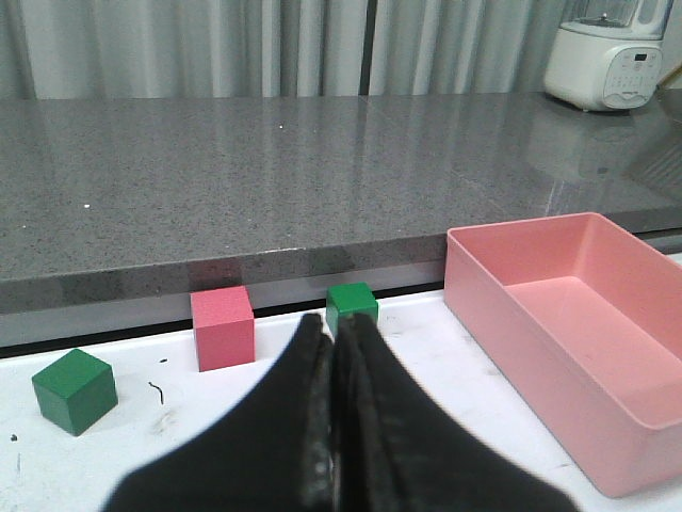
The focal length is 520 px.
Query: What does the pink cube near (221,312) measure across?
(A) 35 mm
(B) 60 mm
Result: B
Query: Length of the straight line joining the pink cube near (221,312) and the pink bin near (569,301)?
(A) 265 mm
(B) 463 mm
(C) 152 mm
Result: B
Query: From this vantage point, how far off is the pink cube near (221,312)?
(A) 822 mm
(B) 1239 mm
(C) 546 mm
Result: C
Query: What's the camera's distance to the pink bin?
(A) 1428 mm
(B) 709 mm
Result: B
